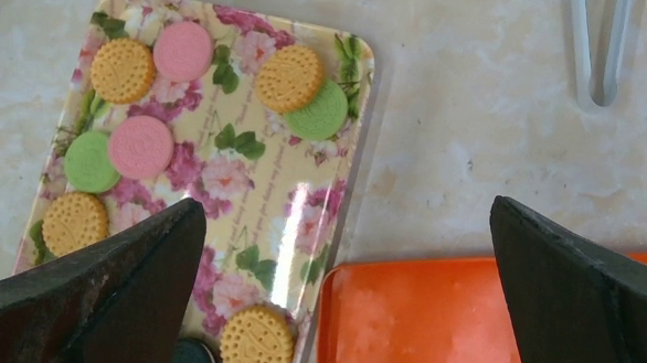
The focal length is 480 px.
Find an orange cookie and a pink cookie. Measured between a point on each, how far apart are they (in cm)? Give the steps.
Orange cookie: pixel (289, 78), depth ≈ 31.3 cm
Pink cookie: pixel (182, 55), depth ≈ 34.1 cm
Difference across the image ≈ 8.4 cm
Depth difference = 34.1 - 31.3 = 2.8 cm
Straight-line distance = √(difference across the image² + depth difference²) = √(8.4² + 2.8²) = 8.9 cm
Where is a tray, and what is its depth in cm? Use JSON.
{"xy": [264, 177], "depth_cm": 32.7}
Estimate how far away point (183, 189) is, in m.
0.334
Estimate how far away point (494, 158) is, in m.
0.312
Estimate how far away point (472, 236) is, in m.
0.308
